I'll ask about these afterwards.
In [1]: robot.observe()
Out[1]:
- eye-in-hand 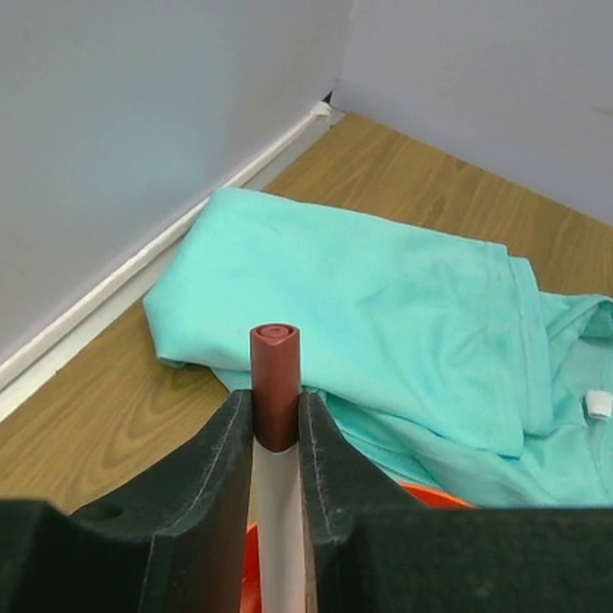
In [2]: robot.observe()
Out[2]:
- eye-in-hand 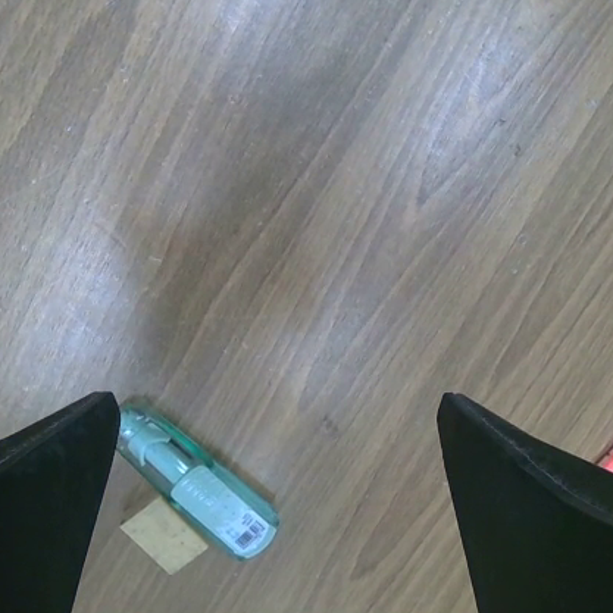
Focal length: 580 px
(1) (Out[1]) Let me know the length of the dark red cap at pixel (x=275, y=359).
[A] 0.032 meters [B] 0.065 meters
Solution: [A] 0.032 meters
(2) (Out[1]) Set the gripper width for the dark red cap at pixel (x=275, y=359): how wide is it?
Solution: 0.012 meters
